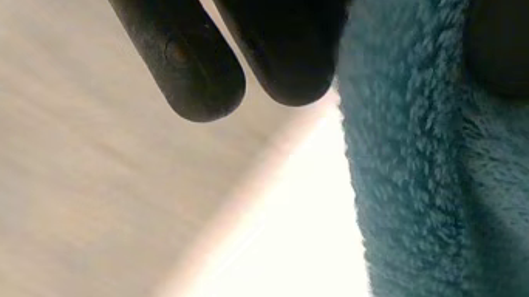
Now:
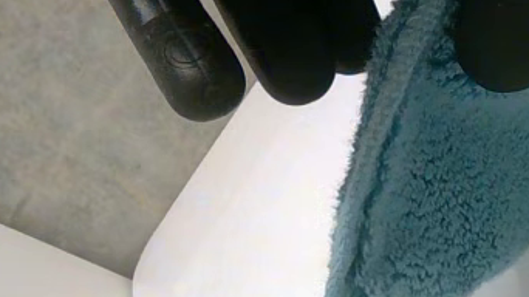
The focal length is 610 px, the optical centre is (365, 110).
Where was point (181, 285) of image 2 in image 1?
out of view
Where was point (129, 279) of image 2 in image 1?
out of view
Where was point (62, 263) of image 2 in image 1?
out of view
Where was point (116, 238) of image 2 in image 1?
out of view
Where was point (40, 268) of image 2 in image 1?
out of view
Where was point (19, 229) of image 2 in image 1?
out of view
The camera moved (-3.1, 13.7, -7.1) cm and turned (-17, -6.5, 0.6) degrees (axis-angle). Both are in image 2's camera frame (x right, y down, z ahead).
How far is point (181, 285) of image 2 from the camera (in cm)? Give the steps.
In image 1: out of view, so can't triangulate
Depth by eye ≈ 54.7 cm
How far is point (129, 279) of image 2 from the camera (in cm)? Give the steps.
In image 1: out of view, so can't triangulate
Depth by eye ≈ 68.0 cm
